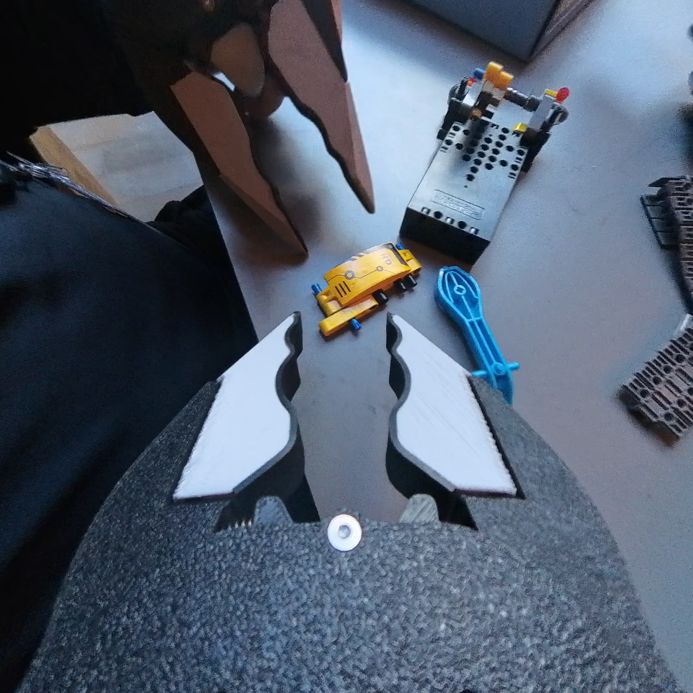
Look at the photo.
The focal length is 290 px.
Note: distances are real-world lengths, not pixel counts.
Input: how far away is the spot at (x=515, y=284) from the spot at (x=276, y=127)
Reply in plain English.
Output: The 3D distance between the spot at (x=276, y=127) and the spot at (x=515, y=284) comes to 22.2 cm.
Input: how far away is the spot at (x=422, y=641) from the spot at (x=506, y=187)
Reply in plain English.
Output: The 3D distance between the spot at (x=506, y=187) and the spot at (x=422, y=641) comes to 23.0 cm.
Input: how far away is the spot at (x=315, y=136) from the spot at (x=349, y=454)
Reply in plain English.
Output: The 3D distance between the spot at (x=349, y=454) and the spot at (x=315, y=136) comes to 24.2 cm.
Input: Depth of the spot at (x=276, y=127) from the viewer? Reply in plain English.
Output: In this image, the depth of the spot at (x=276, y=127) is roughly 23.6 cm.
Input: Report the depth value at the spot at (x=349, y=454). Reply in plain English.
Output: The range from the camera to the spot at (x=349, y=454) is 15.8 cm.
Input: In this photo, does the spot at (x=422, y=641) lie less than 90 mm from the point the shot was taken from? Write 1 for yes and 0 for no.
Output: 1
